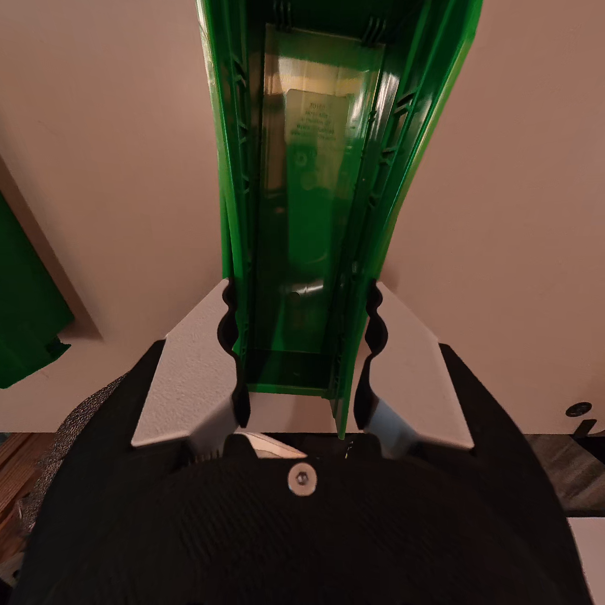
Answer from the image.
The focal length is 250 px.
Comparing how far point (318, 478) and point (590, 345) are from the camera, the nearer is point (318, 478).
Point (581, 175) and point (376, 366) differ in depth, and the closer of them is point (376, 366).
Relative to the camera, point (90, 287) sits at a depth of 28.0 cm.
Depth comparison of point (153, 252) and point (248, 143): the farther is point (153, 252).
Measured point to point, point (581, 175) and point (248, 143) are 29.4 cm apart.
